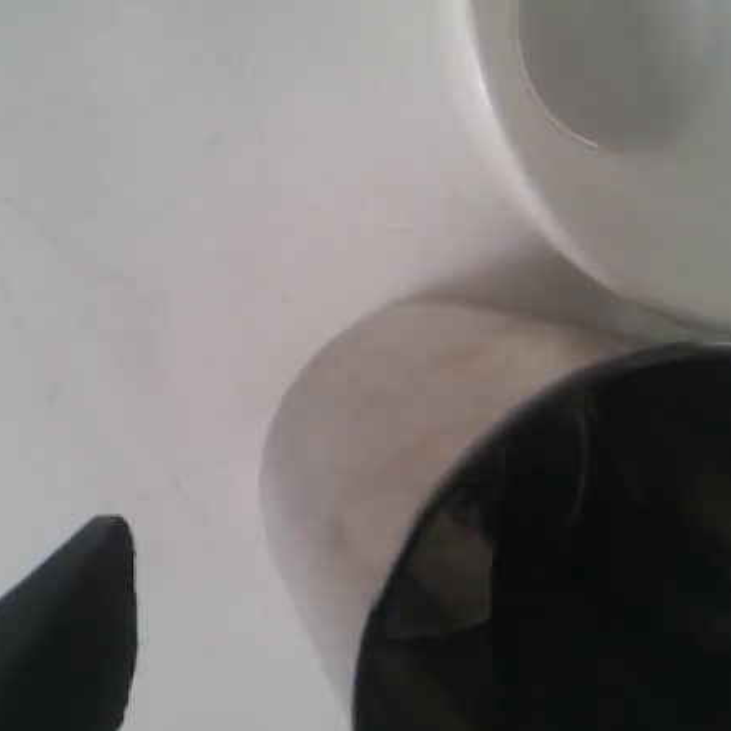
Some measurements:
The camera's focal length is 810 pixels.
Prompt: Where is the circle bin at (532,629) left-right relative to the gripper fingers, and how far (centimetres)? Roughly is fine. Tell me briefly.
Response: 3 cm to the right, more or less.

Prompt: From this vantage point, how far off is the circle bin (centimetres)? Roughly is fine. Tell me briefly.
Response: 10 cm.

